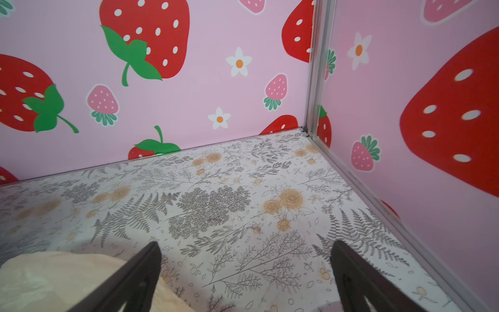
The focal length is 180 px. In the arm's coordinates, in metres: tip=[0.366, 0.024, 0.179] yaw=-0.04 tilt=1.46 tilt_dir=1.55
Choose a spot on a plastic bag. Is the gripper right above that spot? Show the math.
Plastic bag: pixel (54, 281)
Spot straight below the gripper: below the picture
Gap right in the picture: about -0.229 m
Gap up in the picture: about 0.039 m
Picture right, in the arm's axes = (cos(yaw), sin(yaw)) = (cos(-0.04), sin(-0.04)) = (0.999, -0.040)
Picture up, in the arm's axes = (-sin(yaw), cos(yaw)) = (0.040, 0.999)
Move = gap right * picture right + gap up * picture up = -0.229 * (0.999, -0.040) + 0.039 * (0.040, 0.999) = (-0.227, 0.048) m
New position = tip + move = (0.366, 0.024) + (-0.227, 0.048) = (0.139, 0.072) m
Distance to move = sqrt((-0.227)^2 + 0.048^2) = 0.232 m
Lined up (within 0.02 m)? 0.232 >= 0.02, so no
